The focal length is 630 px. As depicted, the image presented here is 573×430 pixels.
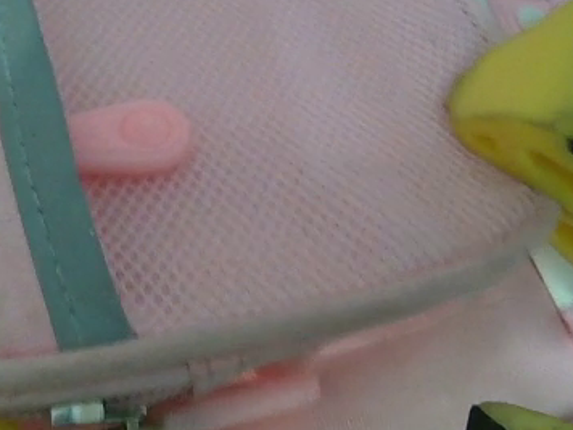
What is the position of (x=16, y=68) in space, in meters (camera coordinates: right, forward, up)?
(-0.040, 0.092, 0.022)

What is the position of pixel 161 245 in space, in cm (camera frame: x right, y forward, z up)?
(-1.8, 9.0, -0.4)

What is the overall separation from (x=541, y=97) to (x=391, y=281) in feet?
0.120

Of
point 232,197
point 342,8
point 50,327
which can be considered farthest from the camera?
point 342,8

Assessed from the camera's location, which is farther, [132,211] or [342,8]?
[342,8]

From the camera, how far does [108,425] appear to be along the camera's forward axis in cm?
9.1

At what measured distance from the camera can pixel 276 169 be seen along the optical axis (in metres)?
0.102

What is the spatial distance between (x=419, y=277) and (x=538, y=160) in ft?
0.091

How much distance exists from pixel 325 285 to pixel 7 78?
2.21 inches

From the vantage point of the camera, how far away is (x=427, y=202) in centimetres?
10.7

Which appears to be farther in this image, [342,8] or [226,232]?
[342,8]

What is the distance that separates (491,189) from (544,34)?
2.7 centimetres

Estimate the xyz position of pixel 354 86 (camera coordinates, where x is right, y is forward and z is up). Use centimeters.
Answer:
(1.2, 11.7, 2.4)

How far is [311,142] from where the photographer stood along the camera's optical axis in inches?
4.20

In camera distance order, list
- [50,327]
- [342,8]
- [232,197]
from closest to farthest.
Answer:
[50,327]
[232,197]
[342,8]

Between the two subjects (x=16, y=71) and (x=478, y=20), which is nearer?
(x=16, y=71)

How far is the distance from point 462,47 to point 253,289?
0.236 ft

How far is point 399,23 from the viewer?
129 millimetres

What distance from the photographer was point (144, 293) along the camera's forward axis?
3.38 inches

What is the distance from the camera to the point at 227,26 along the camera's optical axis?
0.114 m

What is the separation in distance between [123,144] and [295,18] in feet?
0.151

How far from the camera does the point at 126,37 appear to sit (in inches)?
4.15

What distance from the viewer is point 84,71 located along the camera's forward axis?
0.327 feet
